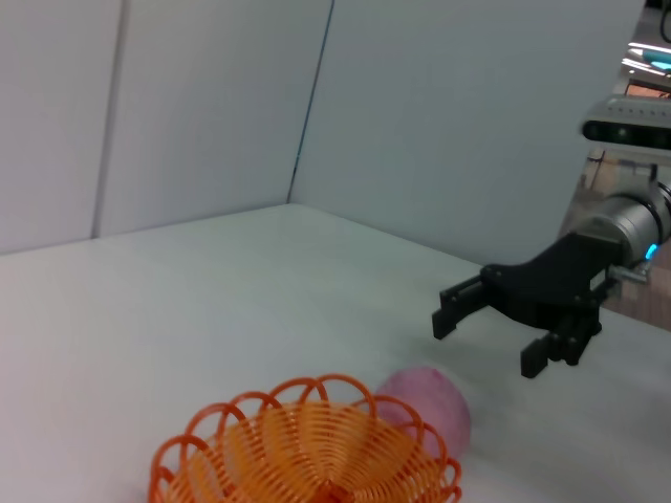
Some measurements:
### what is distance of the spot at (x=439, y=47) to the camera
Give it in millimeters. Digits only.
813

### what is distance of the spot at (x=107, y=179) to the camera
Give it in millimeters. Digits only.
603

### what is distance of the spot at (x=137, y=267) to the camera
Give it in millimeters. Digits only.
589

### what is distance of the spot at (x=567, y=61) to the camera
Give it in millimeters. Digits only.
758

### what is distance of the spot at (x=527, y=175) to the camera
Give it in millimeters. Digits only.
806

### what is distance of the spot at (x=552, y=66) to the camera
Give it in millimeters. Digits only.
765

